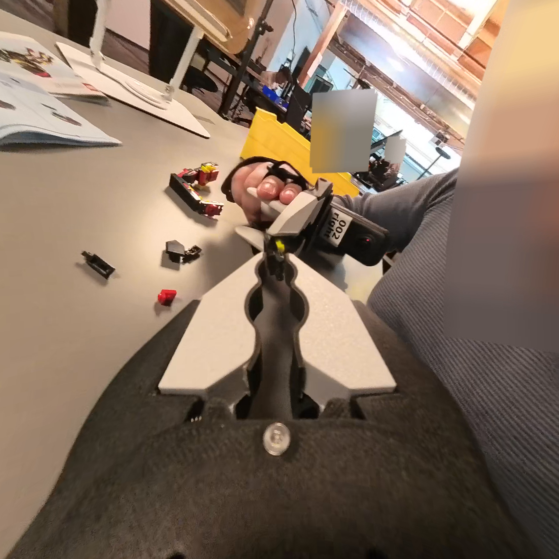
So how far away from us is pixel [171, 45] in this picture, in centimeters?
204.1 centimeters
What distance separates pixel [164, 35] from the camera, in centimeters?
199.3 centimeters
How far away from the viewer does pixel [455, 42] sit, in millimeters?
4175 millimeters
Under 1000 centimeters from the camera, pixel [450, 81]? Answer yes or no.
yes
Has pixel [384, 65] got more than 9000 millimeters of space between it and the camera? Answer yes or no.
no
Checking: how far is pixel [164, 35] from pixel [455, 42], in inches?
201.6 inches
